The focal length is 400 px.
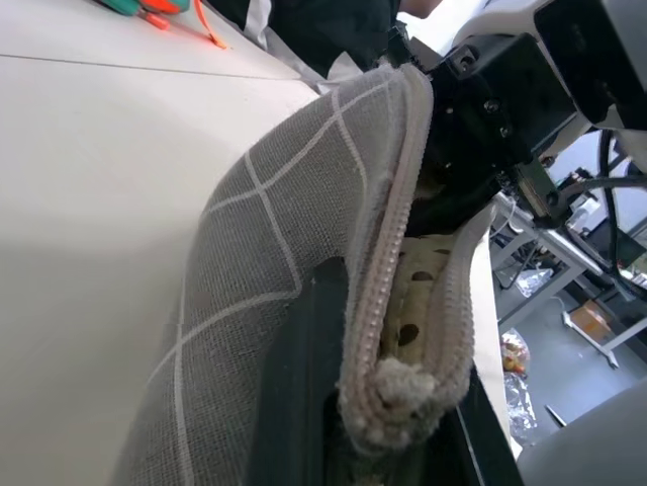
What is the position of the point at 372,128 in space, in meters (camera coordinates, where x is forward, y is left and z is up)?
(0.106, -0.014, 0.031)

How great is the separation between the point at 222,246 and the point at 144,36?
0.41 meters

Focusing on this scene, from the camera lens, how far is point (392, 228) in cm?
7.3

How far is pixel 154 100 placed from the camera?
32.1cm

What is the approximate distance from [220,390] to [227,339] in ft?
0.04

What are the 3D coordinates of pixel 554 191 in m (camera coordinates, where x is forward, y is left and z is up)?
(0.148, -0.088, 0.020)

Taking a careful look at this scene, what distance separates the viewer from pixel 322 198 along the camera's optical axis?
0.11 metres

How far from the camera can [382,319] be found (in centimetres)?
6.4

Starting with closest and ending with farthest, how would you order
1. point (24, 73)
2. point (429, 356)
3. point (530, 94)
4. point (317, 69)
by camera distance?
point (429, 356) < point (530, 94) < point (24, 73) < point (317, 69)

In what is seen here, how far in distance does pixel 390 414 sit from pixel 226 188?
0.288 feet

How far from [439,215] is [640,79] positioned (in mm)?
83

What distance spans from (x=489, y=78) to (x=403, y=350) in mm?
115

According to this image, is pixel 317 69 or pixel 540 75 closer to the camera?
pixel 540 75

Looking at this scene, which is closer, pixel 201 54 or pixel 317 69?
pixel 201 54

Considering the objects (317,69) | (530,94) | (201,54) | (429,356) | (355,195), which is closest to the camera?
(429,356)

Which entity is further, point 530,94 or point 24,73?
point 24,73

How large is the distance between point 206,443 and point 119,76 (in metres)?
0.33

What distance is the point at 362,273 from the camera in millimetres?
68

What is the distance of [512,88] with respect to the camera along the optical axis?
0.461 ft

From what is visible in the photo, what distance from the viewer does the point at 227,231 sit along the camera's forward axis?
114 millimetres

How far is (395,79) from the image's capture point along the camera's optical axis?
11.0 cm

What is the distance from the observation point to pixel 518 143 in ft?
0.47

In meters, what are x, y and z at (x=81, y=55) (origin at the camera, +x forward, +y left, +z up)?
(0.308, 0.186, 0.148)
